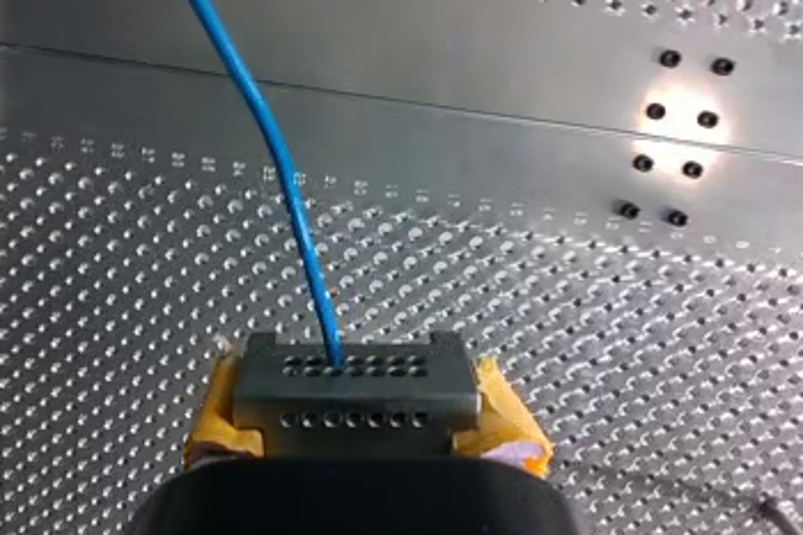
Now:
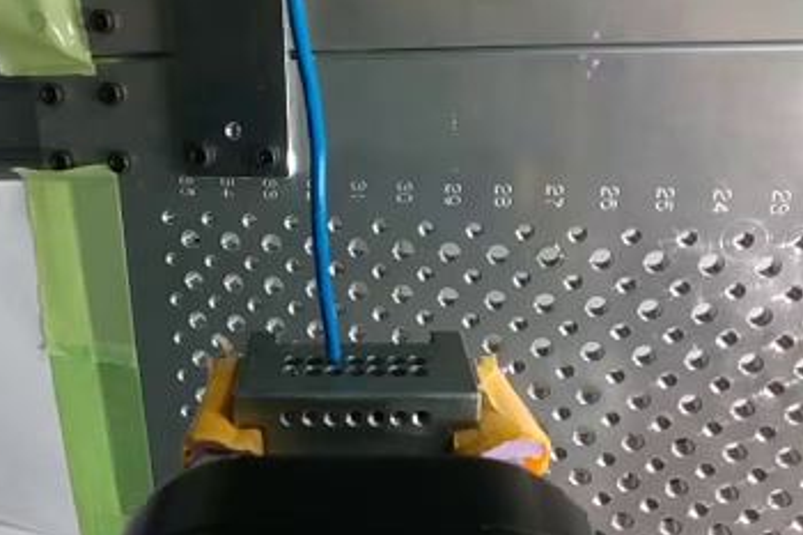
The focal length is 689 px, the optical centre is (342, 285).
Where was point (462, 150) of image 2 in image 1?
[91, 118]
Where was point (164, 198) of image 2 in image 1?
out of view
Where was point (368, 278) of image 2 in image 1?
[34, 196]
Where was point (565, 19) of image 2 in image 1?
[147, 47]
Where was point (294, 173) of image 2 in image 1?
out of view
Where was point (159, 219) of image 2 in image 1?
out of view
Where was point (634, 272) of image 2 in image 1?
[193, 206]
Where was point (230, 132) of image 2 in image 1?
out of view
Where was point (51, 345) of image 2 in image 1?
out of view
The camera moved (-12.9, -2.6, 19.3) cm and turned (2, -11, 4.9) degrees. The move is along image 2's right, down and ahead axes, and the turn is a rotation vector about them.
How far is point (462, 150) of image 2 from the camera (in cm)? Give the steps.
In image 1: (91, 118)
Lens distortion: small
Corrected for the turn = (91, 118) rotated by (-2, 11, -4.9) degrees = (222, 166)
Parallax in x = 222 - 462 = -240 px
Pixels from centre = 222 - 342 = -120 px
Depth = (focal length × move right - pixels from centre × move ahead) / parallax = (689 × (-12.9) - (-120) × 19.3) / (-240) = (-8888.1 - (-2316)) / (-240) = -6572.1 / (-240) = 27.4 cm
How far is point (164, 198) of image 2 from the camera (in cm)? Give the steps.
In image 1: out of view, so can't triangulate
Estimated depth ≈ 31.8 cm
